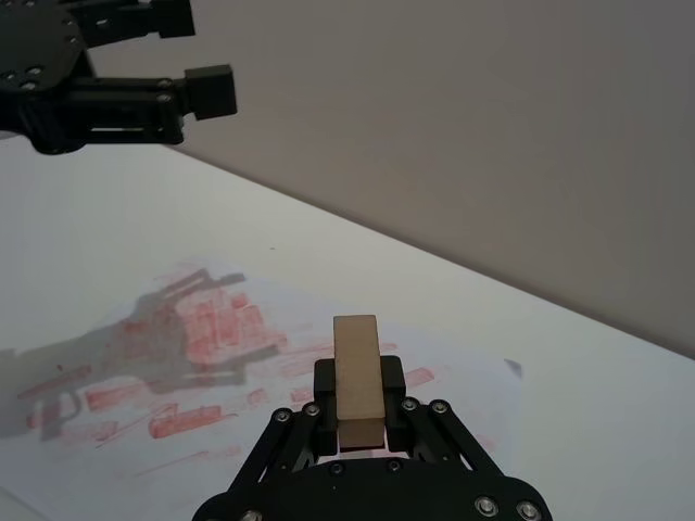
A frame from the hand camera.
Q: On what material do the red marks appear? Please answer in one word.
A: Paper
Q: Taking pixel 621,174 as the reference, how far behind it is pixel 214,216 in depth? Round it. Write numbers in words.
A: Five inches
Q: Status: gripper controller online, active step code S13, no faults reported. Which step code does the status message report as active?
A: Step code S13.
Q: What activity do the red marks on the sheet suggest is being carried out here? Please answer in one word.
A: Stamping
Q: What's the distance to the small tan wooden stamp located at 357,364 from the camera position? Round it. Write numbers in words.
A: Six inches
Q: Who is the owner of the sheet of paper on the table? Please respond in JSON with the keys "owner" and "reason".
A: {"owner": null, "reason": "The photo does not show who owns the sheet of paper."}
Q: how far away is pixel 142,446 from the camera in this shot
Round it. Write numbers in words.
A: Nine inches
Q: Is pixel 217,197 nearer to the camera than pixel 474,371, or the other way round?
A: Pixel 474,371
